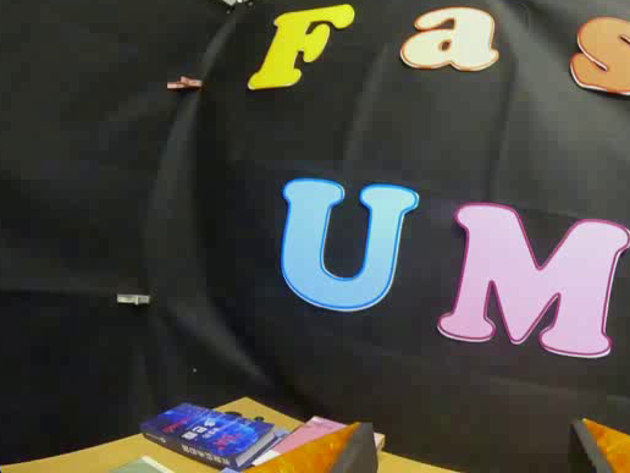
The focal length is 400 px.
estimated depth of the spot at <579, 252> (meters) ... 0.618
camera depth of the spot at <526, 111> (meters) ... 0.694
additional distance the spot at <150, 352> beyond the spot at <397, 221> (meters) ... 0.319
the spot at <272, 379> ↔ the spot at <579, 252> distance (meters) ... 0.835
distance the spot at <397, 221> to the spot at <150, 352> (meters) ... 0.892
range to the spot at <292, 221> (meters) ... 0.976
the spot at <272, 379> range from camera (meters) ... 1.019
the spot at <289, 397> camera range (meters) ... 0.985
